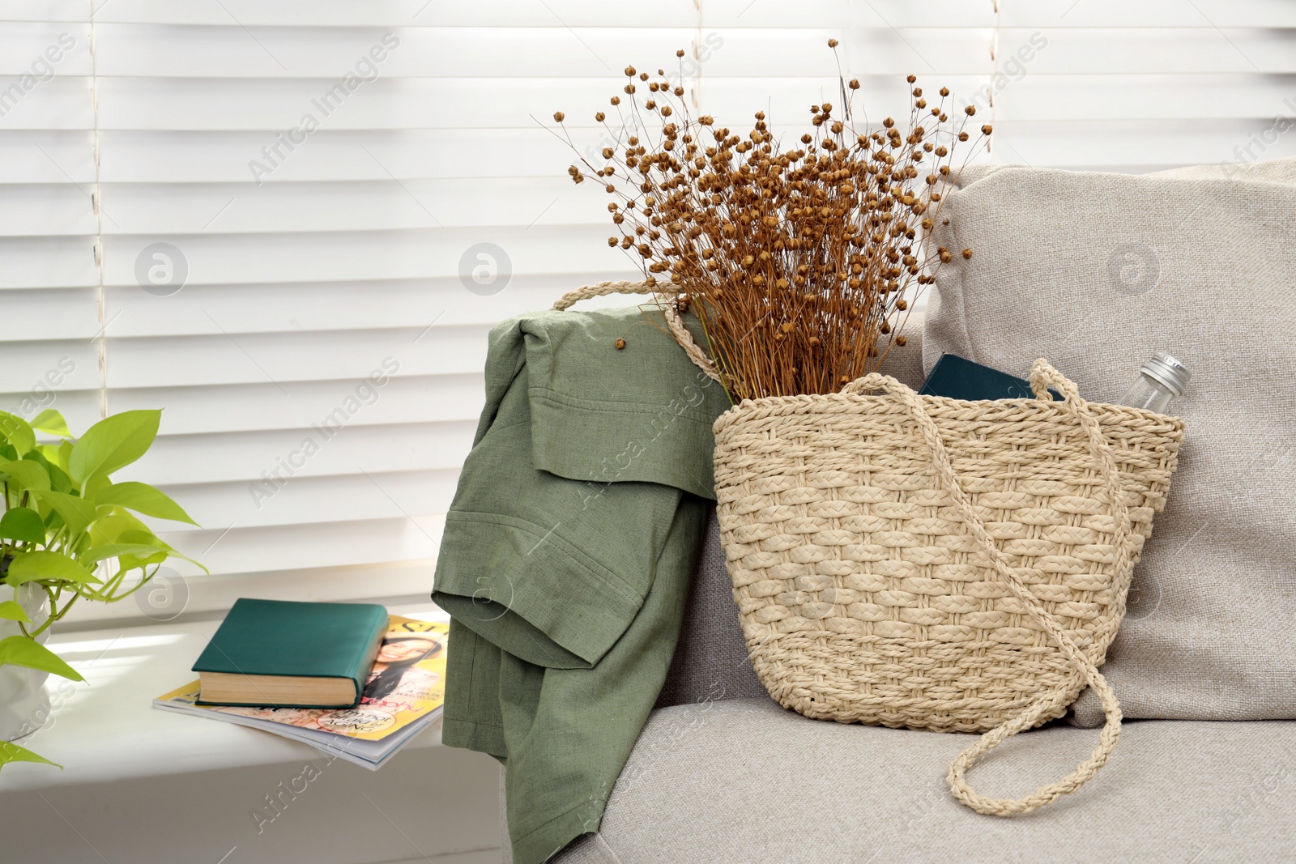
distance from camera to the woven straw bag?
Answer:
Approx. 0.911 m.
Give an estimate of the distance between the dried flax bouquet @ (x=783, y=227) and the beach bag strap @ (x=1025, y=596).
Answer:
Approx. 0.357 m.
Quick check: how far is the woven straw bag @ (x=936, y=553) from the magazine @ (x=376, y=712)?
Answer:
Approx. 0.626 m.
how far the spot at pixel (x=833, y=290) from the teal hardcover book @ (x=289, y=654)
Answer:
Approx. 0.683 m.
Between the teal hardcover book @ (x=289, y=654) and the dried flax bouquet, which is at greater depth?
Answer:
The teal hardcover book.
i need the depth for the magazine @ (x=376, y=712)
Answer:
Approx. 1.222 m.
